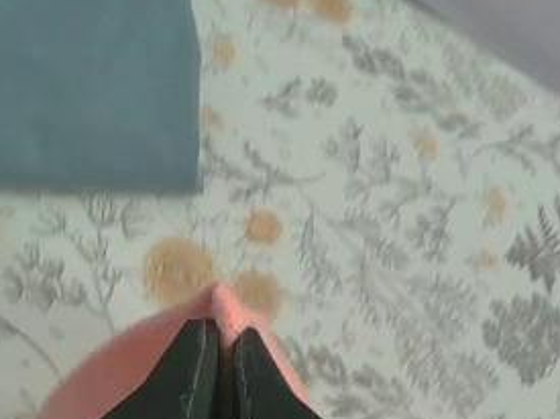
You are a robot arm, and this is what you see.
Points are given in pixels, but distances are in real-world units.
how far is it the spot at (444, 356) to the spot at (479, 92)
Roughly 18.6 cm.
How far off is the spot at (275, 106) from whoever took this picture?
45.8 cm from the camera.
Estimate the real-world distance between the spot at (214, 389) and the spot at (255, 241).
~31.1 cm
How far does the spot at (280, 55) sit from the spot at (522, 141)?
Straight line: 17.8 cm.
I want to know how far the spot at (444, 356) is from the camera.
44.7 cm, roughly.
